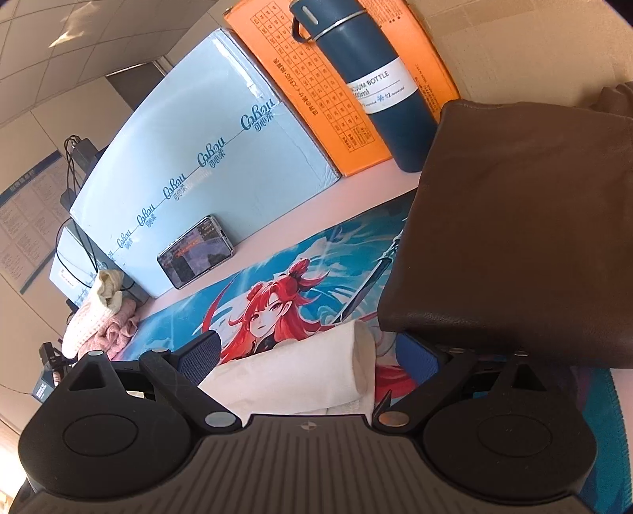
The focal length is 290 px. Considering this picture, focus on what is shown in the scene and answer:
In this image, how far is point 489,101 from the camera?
0.231 metres

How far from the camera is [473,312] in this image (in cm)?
11.4

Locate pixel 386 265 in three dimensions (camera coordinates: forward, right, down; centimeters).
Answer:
(21.9, 6.1, 0.2)

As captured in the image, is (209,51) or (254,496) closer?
(254,496)

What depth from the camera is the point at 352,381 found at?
0.482ft

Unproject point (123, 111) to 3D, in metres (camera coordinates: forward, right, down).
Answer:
(2.637, -2.131, -1.782)

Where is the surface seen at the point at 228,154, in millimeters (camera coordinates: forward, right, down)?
(385, -109, -153)

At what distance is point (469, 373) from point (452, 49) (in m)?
0.300

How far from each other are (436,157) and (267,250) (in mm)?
251

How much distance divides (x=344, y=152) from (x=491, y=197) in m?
0.261

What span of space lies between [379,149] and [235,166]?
0.200 meters

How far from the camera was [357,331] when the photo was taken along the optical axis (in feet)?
0.549

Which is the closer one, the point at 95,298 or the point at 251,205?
the point at 251,205

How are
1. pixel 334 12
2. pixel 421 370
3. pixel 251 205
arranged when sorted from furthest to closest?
1. pixel 251 205
2. pixel 334 12
3. pixel 421 370

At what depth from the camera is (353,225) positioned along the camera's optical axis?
29.2 cm

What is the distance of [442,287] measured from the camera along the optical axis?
13.1cm

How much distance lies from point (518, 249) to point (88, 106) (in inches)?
144.68

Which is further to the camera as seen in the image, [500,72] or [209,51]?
[209,51]

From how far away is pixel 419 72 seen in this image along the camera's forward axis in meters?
0.265

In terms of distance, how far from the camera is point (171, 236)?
0.475 metres

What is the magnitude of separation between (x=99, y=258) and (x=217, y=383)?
21.38 inches

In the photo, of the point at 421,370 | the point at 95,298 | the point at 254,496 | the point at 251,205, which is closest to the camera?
the point at 254,496

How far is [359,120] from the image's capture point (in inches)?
13.14
